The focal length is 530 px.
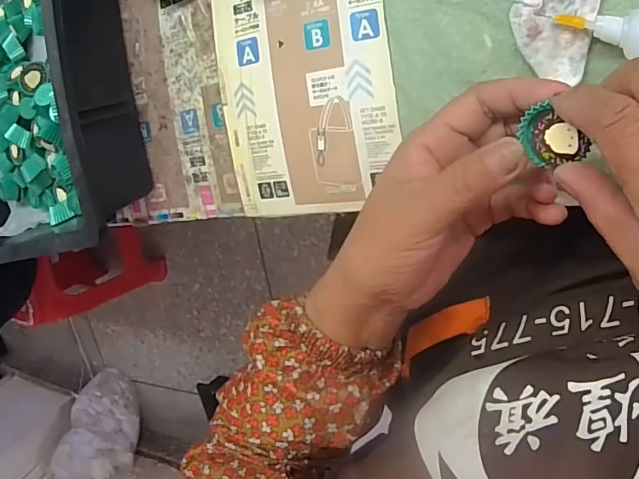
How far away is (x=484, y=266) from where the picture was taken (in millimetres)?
383

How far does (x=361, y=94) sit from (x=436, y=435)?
0.710ft

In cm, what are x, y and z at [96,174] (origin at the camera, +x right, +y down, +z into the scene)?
(-17.8, -4.9, 38.6)

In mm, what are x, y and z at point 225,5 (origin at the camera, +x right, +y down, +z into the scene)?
(-79, -173, 367)

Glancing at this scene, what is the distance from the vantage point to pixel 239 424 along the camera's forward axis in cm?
36.3

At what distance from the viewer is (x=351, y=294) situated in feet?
0.924

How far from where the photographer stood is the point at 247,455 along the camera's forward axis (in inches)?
14.06

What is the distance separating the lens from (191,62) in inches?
15.75

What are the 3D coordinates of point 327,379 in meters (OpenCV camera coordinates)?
(0.003, 0.087, 0.321)

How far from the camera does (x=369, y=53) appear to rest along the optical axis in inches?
12.84

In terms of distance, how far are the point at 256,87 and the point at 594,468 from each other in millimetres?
326

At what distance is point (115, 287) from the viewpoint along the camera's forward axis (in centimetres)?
141.4

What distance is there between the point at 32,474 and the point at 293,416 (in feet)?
6.171

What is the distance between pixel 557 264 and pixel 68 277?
73.96 inches

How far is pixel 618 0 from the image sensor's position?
0.786 feet

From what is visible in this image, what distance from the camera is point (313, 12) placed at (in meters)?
0.334
